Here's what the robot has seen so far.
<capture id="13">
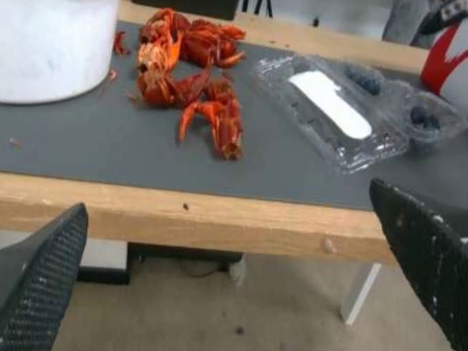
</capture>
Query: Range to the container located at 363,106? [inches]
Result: Roughly 16.7 inches.
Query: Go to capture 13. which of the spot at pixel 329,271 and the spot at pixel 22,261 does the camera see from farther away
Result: That's the spot at pixel 329,271.
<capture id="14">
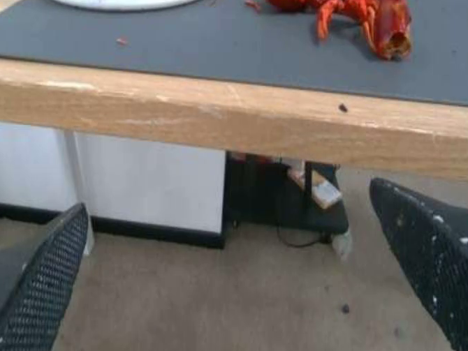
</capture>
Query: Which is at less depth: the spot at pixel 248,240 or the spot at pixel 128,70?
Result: The spot at pixel 128,70 is closest.
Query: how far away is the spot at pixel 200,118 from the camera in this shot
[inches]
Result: 7.4 inches from the camera.
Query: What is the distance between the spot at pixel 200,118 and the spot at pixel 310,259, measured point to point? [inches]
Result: I get 41.9 inches.
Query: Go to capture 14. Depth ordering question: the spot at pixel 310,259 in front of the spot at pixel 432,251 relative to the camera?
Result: no
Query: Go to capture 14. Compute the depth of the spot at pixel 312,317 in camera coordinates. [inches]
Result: Close to 41.0 inches.
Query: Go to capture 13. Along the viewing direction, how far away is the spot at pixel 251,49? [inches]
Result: The depth is 24.3 inches.
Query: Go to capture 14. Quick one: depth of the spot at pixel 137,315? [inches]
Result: It's about 38.7 inches away.
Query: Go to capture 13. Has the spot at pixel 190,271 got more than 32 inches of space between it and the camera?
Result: yes
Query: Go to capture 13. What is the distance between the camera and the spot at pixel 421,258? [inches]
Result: About 3.9 inches from the camera.
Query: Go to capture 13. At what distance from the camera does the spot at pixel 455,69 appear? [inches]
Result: Roughly 24.0 inches.
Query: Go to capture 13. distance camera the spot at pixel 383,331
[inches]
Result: It's 52.8 inches away.
